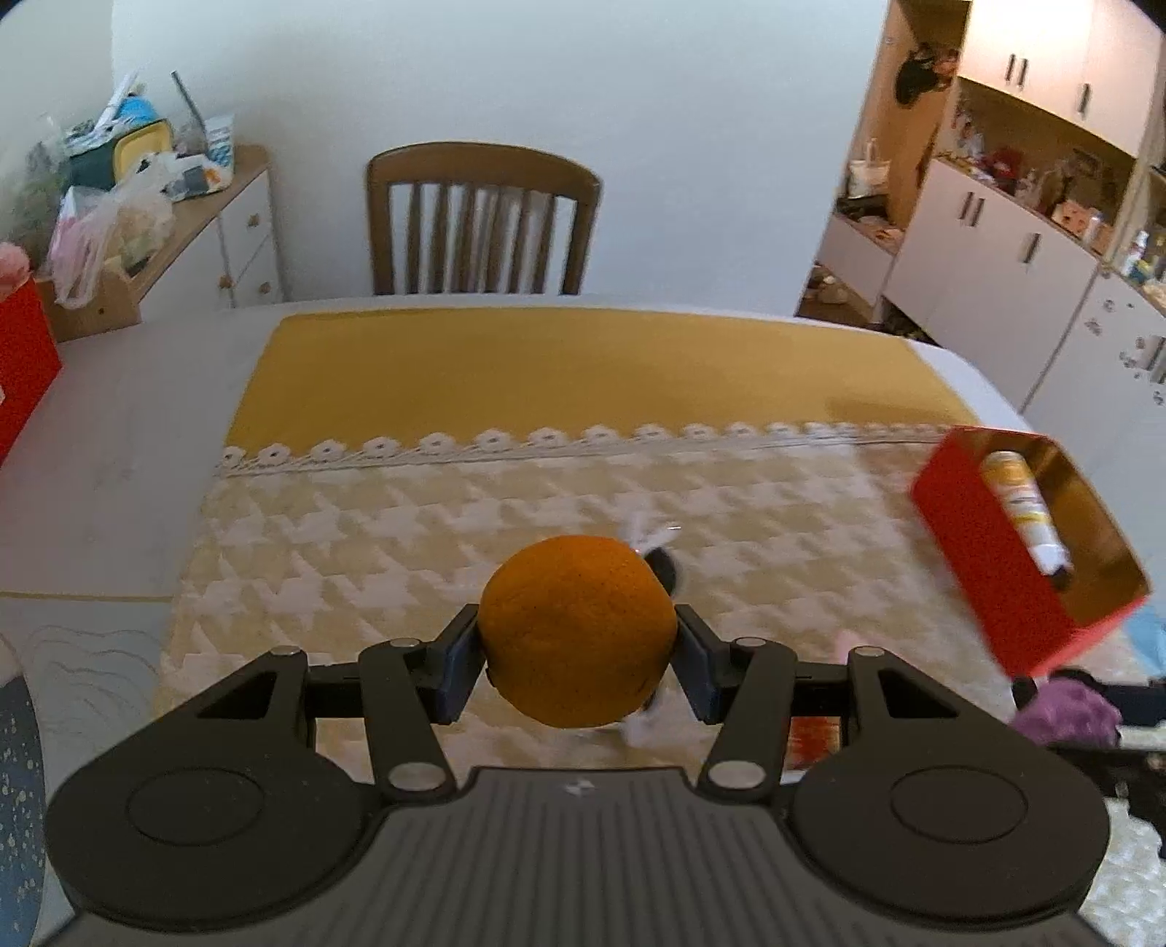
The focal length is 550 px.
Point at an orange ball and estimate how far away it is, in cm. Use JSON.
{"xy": [576, 623], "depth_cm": 12.2}
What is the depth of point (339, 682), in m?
0.090
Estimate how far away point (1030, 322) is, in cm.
152.5
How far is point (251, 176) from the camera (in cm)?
69.2
